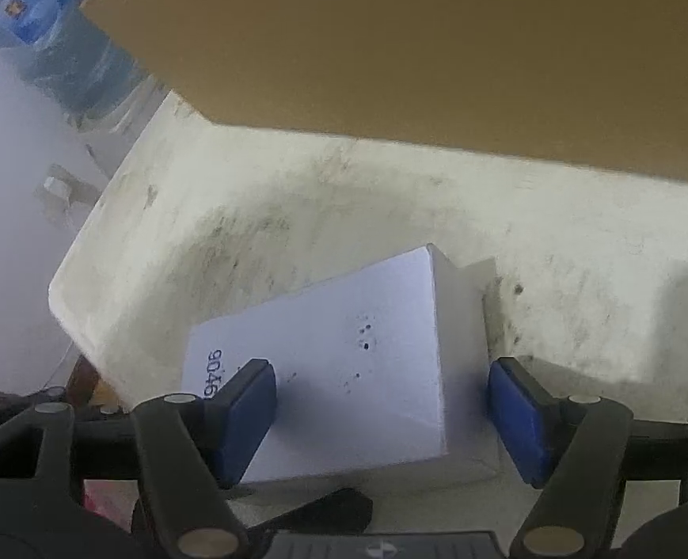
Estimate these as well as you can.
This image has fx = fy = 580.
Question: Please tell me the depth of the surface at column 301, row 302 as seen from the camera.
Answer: 15.0 cm

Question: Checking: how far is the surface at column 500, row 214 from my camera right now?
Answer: 18.5 cm

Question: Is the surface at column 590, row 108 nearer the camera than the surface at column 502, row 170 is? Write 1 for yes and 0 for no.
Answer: 1

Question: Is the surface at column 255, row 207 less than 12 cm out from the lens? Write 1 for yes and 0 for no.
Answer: 0

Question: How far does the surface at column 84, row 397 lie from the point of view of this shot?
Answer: 130.3 cm

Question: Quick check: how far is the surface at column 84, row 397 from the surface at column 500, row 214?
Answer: 134.5 cm

